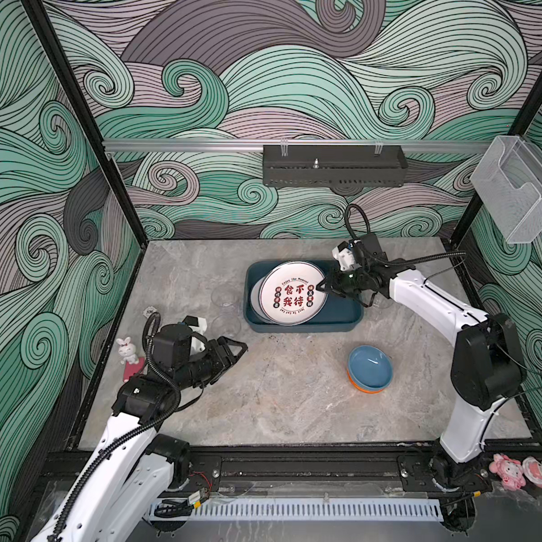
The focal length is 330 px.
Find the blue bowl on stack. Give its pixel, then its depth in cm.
(369, 367), 86.0 cm
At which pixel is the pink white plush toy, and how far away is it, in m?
(540, 474), 0.722 m
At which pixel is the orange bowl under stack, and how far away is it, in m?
(370, 392), 0.835 m
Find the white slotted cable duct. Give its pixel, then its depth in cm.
(380, 509), 70.9 cm
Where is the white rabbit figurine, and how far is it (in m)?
(126, 352), 0.868 m
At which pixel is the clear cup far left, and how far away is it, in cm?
(223, 297), 106.0 cm
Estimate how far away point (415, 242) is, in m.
1.256
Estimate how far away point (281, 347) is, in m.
0.961
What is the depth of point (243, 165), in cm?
106.0
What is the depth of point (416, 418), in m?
0.834
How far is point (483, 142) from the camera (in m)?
0.982
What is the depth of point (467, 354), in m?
0.488
